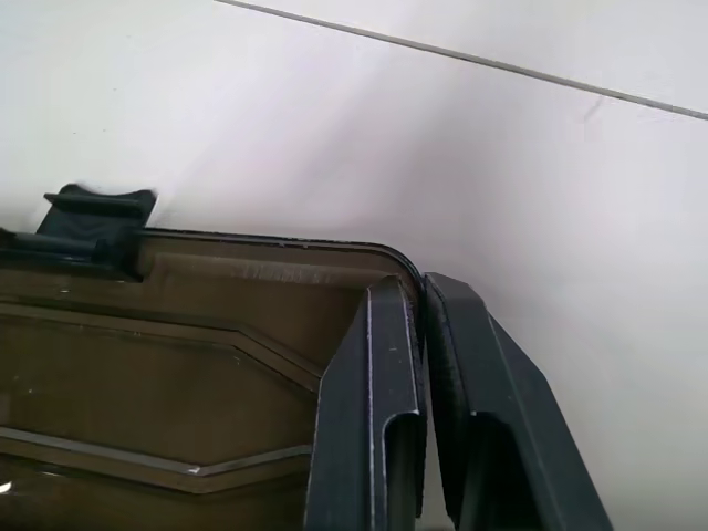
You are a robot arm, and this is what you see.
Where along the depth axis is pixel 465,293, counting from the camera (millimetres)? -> 79 millimetres.
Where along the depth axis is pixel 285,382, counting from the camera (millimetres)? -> 101 millimetres.
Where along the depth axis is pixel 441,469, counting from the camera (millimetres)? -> 68 millimetres.
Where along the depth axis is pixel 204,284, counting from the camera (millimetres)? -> 111 millimetres.
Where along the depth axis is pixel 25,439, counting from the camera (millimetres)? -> 113 millimetres.
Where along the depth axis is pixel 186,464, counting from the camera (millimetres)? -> 101 millimetres.
